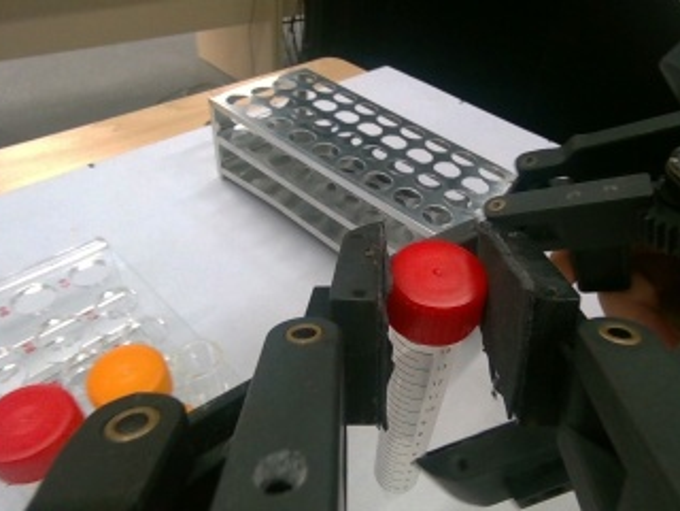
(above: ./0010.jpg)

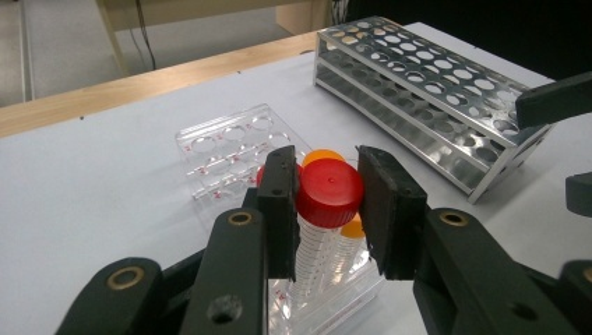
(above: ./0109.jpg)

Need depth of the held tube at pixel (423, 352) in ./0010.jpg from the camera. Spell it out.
four inches

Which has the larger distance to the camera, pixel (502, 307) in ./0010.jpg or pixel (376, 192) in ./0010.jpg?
pixel (376, 192) in ./0010.jpg

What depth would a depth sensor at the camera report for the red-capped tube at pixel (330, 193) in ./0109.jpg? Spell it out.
four inches

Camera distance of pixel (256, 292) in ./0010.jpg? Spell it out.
thirteen inches

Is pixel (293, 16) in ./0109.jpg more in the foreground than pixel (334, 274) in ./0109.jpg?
no

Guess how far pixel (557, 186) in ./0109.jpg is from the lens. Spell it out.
twelve inches

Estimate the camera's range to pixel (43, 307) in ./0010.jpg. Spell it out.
eight inches

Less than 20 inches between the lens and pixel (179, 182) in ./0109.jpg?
yes

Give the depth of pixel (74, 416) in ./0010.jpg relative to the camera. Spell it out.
five inches

